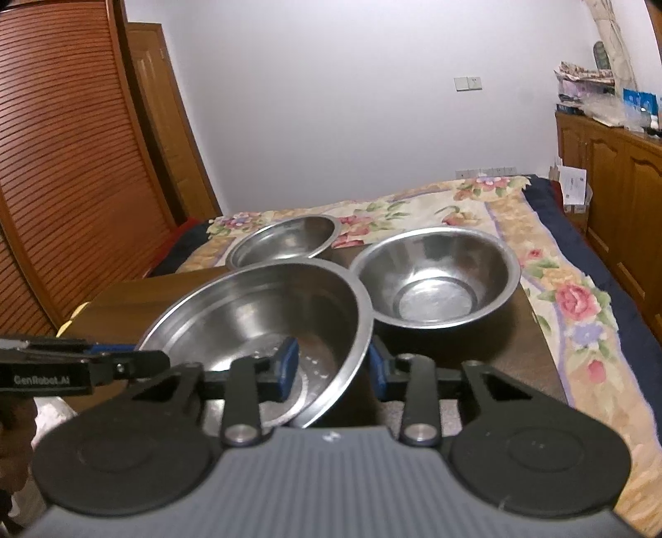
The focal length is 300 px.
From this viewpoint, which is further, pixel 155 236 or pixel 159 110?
pixel 159 110

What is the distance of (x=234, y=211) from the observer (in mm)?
2275

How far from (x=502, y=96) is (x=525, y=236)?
1.239m

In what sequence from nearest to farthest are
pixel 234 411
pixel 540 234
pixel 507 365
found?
pixel 234 411 < pixel 507 365 < pixel 540 234

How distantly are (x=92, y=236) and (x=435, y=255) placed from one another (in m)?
1.082

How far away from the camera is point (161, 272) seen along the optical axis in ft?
3.344

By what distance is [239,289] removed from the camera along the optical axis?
9.28 inches

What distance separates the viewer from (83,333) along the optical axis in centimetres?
35.5

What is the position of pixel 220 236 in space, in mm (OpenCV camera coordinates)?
(-479, -149, 1232)

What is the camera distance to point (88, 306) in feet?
1.453

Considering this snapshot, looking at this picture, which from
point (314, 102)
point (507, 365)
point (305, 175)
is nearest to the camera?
point (507, 365)

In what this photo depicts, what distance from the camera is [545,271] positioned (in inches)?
23.28

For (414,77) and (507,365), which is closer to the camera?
(507,365)

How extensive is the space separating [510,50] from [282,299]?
196.4 centimetres

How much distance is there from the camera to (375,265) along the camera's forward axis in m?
0.253

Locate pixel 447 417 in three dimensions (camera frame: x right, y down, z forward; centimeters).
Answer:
(5.7, 7.3, 13.5)

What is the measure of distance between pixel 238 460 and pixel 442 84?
6.311 feet

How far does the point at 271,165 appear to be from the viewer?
6.553 feet

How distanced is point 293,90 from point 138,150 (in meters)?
1.075

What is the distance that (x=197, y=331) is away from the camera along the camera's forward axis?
0.218 m

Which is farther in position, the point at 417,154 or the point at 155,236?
the point at 417,154

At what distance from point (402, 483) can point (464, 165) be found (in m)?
1.971

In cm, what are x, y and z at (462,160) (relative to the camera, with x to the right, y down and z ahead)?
(79.4, -69.1, 169.3)
